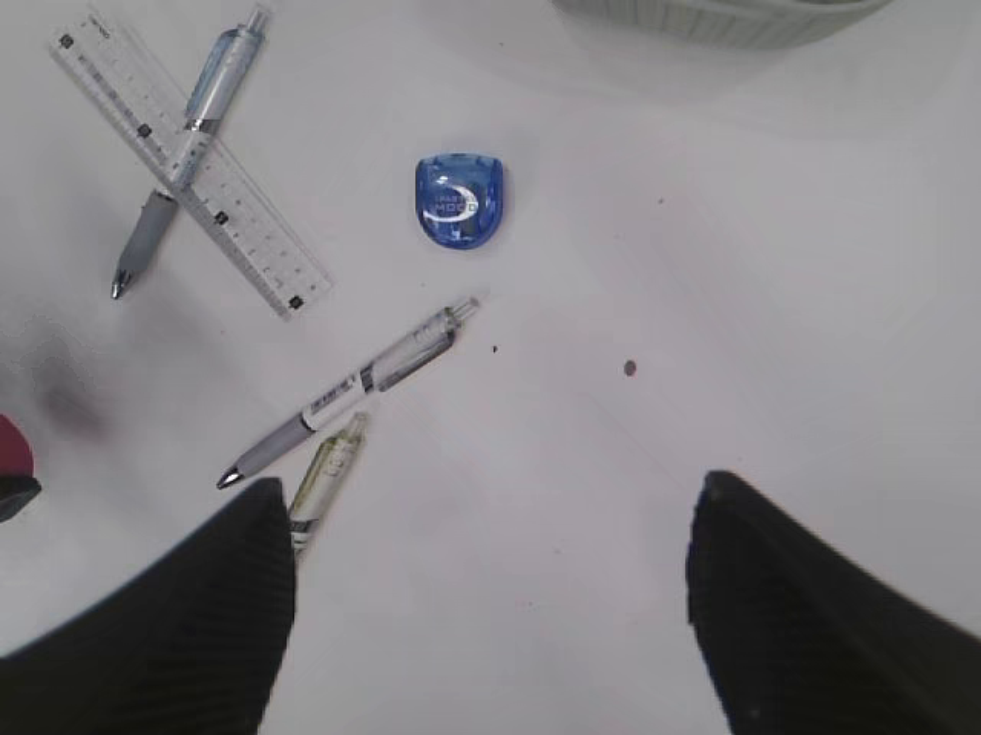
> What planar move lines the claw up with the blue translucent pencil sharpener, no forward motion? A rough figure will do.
You'd go 8mm left and 2mm up.
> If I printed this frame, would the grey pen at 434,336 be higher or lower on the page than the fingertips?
In the frame, the grey pen at 434,336 appears higher than the fingertips.
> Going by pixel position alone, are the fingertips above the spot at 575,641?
Yes.
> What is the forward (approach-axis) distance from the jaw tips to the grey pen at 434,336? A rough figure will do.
About 203mm.
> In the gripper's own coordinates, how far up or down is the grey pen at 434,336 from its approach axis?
Shift 63mm down.
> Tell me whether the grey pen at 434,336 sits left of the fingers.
yes
